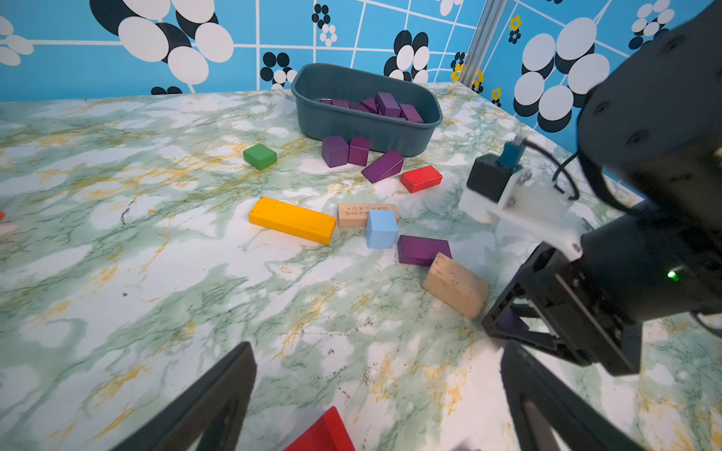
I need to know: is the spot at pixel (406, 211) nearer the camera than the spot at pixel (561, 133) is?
Yes.

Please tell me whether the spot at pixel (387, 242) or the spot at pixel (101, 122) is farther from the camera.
The spot at pixel (101, 122).

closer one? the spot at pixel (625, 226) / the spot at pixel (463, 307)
The spot at pixel (625, 226).

